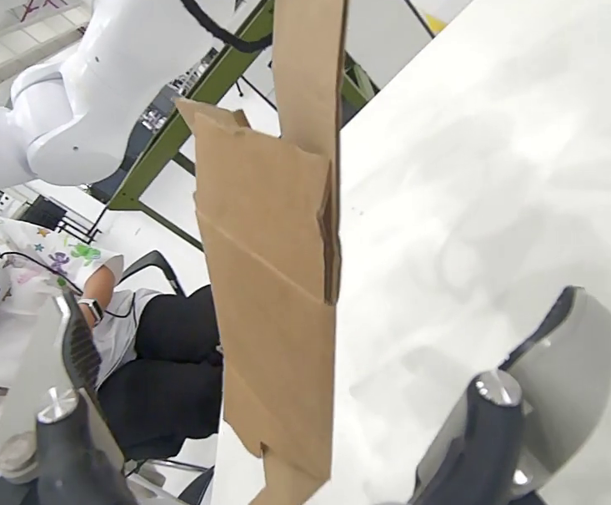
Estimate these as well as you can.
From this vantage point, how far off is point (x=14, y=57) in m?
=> 5.351
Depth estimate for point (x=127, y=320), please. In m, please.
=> 0.909
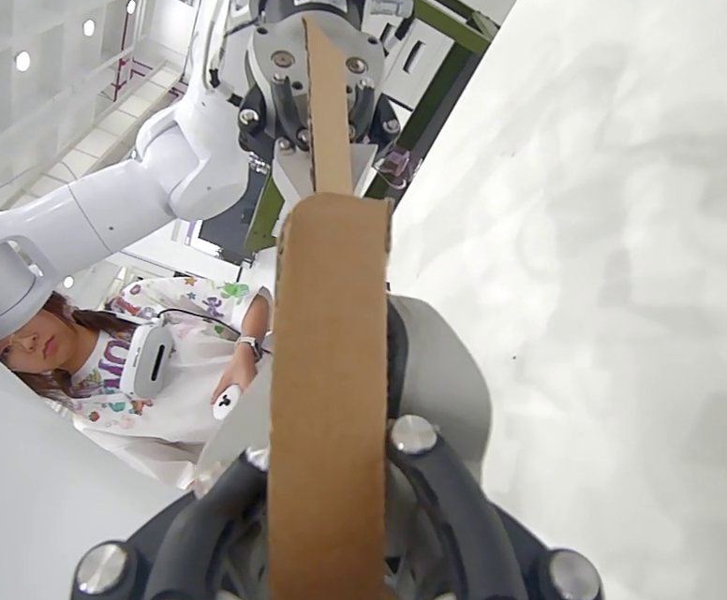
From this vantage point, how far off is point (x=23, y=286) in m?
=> 0.493
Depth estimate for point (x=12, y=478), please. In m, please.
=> 0.345
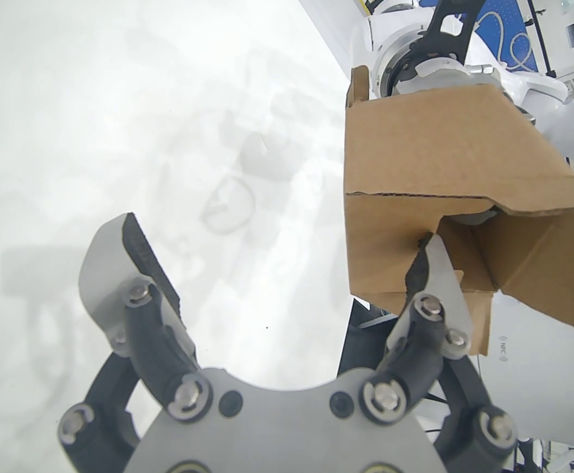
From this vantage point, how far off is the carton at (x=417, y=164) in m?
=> 0.101
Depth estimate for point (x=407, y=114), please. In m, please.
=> 0.124
